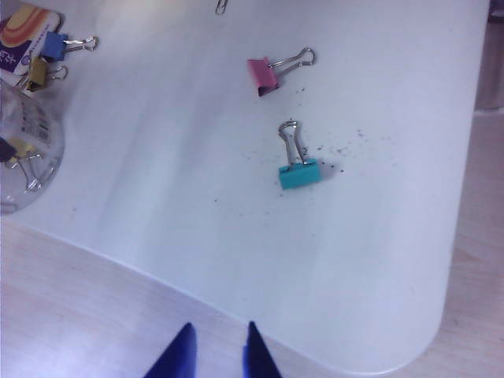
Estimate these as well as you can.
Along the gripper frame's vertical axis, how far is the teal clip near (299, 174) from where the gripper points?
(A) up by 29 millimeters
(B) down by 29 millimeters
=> B
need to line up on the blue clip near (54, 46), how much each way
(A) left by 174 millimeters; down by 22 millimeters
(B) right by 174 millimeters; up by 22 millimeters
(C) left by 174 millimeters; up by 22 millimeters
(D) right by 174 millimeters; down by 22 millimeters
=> C
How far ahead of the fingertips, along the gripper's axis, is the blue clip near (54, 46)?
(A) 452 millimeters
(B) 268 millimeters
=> B
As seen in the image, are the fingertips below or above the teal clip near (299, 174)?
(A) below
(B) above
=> A
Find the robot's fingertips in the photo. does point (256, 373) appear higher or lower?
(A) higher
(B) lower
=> B
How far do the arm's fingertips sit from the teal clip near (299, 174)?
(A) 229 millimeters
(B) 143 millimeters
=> B
